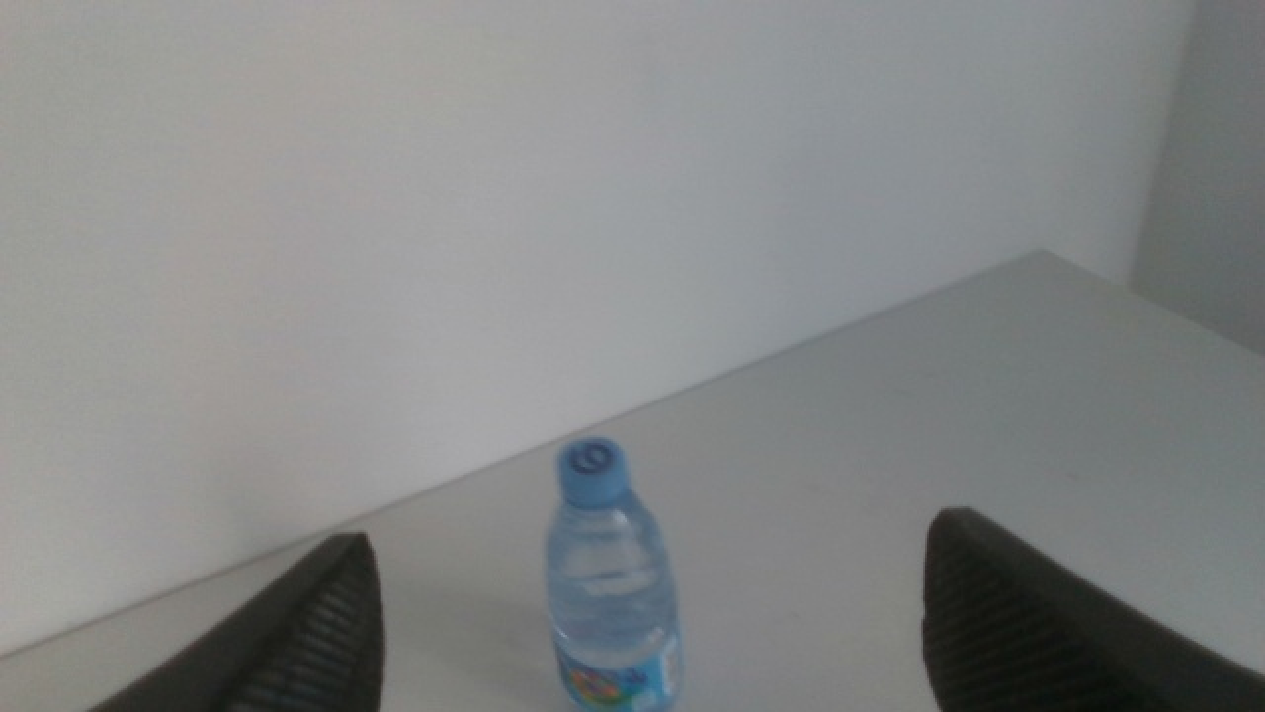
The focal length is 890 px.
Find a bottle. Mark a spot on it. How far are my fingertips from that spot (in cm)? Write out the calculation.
Where the fingertips would meet: at (670, 576), depth: about 11.9 cm
Bottle: at (615, 592), depth: about 40.1 cm
Ahead = object depth - fingertip depth = 40.1 - 11.9 = 28.2 cm
Right of the fingertips: about -1.6 cm
Down from the fingertips: about 7.5 cm
Straight-line distance = sqrt(ahead^2 + right^2 + down^2) = sqrt(28.2^2 + (-1.6)^2 + 7.5^2) = 29.2 cm
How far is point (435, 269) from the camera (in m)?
0.539
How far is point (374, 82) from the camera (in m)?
0.466
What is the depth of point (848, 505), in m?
0.586
